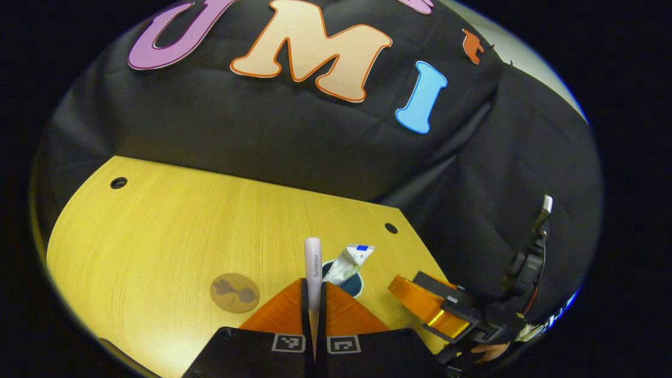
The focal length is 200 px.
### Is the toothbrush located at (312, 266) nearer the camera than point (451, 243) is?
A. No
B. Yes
B

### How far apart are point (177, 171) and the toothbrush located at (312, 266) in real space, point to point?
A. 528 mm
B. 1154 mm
A

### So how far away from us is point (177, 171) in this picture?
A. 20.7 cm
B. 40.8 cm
B

